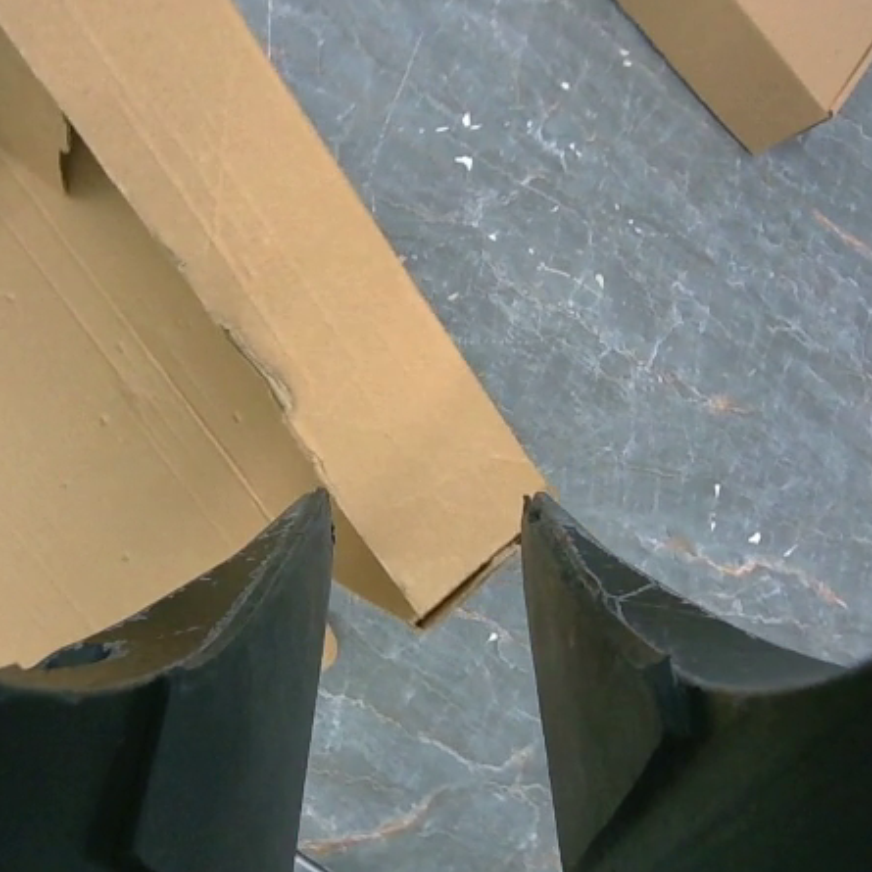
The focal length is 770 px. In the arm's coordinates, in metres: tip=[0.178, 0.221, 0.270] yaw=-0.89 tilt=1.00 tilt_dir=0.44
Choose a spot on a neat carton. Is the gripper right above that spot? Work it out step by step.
Neat carton: pixel (114, 316)
Spot straight below the gripper: (245, 489)
Offset right in the picture ~ -0.065 m
Offset up in the picture ~ 0.083 m
Picture right, in the arm's axes = (cos(yaw), sin(yaw)) = (cos(-0.89), sin(-0.89)) = (0.629, -0.777)
Picture up, in the arm's axes = (-sin(yaw), cos(yaw)) = (0.777, 0.629)
Move = offset right * picture right + offset up * picture up = -0.065 * (0.629, -0.777) + 0.083 * (0.777, 0.629) = (0.024, 0.103) m
New position = tip + move = (0.178, 0.221) + (0.024, 0.103) = (0.202, 0.324) m
Distance to move = sqrt(0.024**2 + 0.103**2) = 0.106 m
Lined up (within 0.02 m)? 0.106 >= 0.02, so no
